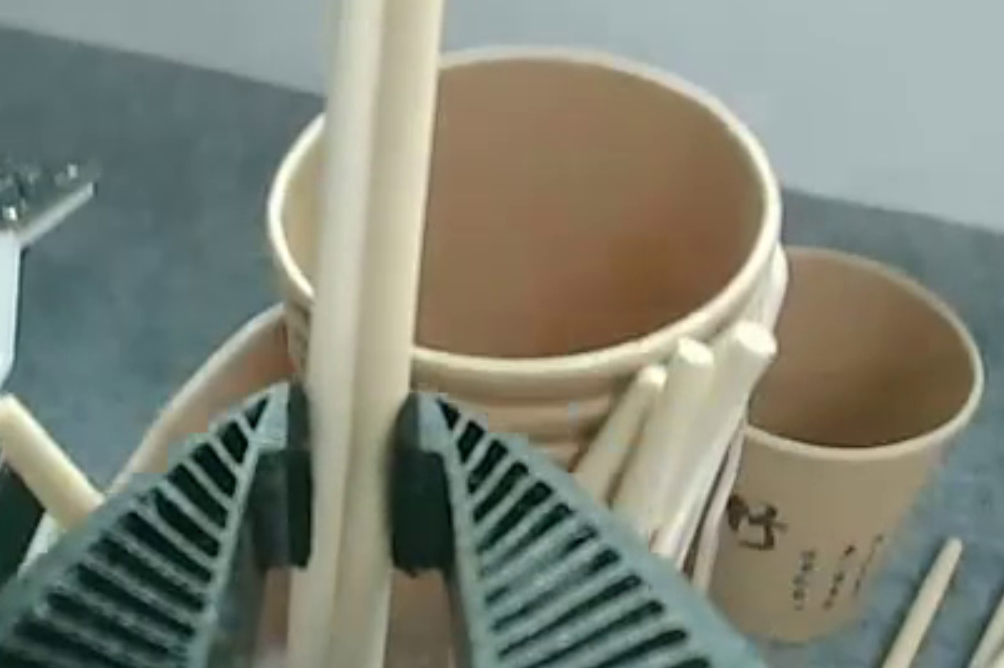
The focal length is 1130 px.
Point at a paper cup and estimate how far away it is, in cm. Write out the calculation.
Position in the image: (867, 394)
Opposite edges: (809, 640), (895, 272)
Apparent size = sqrt((895 - 809)^2 + (640 - 272)^2) = 378 px
Physical size ≈ 10.3 cm
Depth = focal length * physical size / apparent size = 1130 * 10.3 / 378 = 30.8 cm
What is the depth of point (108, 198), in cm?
49.0
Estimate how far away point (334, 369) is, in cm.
12.0
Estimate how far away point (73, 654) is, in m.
0.09
